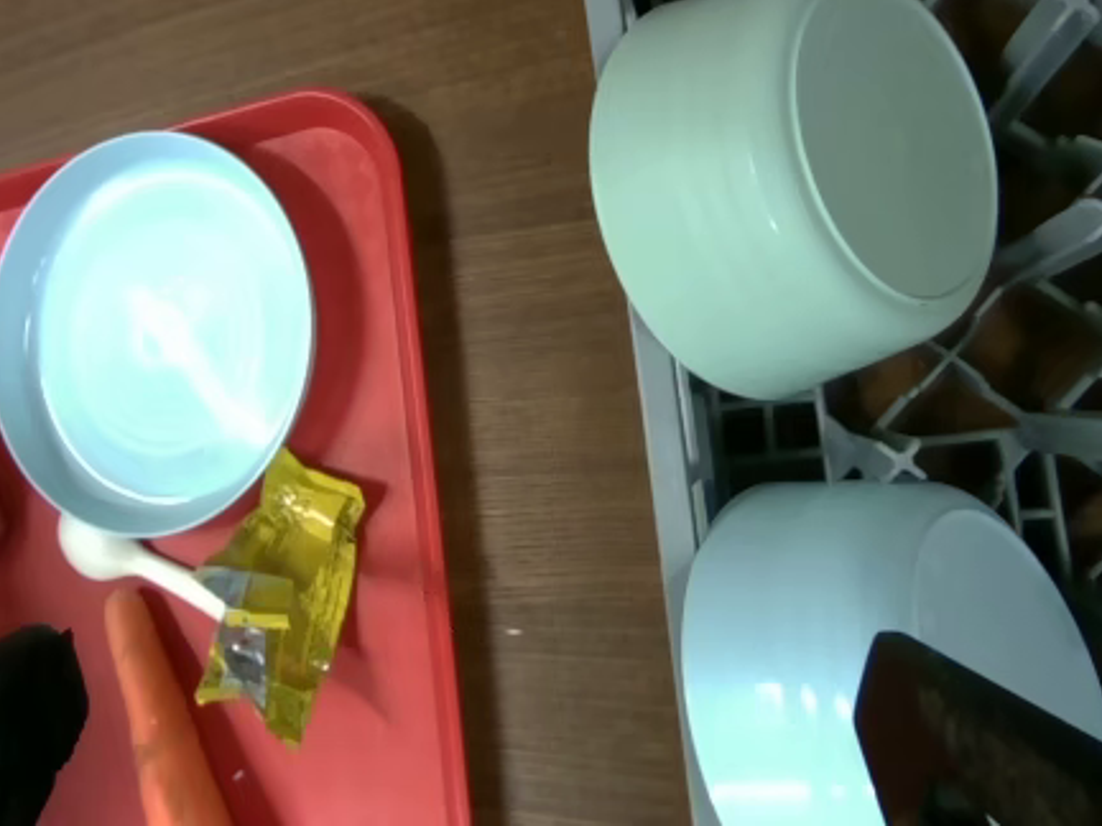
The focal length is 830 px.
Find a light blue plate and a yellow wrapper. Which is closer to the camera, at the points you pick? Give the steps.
Light blue plate: at (149, 307), depth ~ 39.4 cm
Yellow wrapper: at (256, 656), depth ~ 33.0 cm
Depths: 33.0 < 39.4
Answer: yellow wrapper
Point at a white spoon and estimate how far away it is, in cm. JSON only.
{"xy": [103, 557], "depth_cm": 38.9}
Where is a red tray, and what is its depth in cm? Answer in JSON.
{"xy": [376, 766], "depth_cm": 34.6}
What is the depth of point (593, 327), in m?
0.325
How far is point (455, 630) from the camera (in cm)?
33.8
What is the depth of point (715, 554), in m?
0.206
